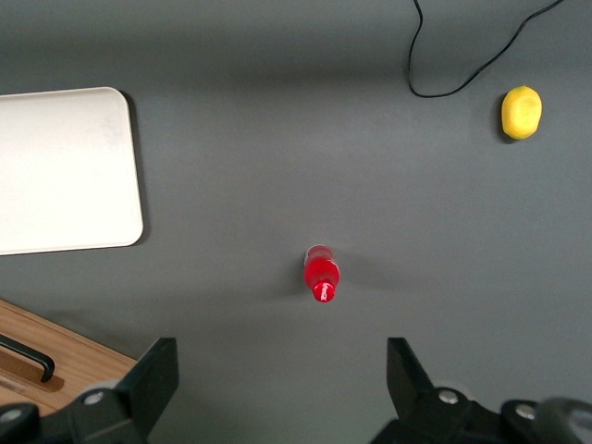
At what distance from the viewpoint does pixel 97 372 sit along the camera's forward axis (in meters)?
0.578

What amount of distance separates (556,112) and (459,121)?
6.41 inches

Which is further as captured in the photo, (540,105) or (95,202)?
(95,202)

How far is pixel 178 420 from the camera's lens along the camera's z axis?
2.181 ft

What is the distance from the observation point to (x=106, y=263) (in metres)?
0.628

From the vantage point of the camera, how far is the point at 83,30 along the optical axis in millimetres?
580

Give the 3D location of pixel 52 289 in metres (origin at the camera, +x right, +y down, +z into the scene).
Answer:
(-0.447, 0.121, 0.635)

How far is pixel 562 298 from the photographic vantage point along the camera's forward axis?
0.629 m

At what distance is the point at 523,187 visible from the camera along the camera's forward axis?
60.5 centimetres

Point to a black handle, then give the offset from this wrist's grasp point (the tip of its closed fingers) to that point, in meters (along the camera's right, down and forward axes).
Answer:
(28, 355), offset (-0.382, 0.139, 0.352)

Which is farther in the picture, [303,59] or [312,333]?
[312,333]

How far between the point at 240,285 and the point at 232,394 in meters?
0.210

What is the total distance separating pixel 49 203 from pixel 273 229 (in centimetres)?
39.4

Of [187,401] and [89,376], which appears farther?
[187,401]

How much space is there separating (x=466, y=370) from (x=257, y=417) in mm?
396

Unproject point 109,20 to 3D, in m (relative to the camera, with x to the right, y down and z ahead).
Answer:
(-0.313, -0.330, 0.577)

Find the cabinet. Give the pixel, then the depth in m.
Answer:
[55,355], 0.569 m

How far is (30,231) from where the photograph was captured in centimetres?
62.1

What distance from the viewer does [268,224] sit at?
61.7 centimetres
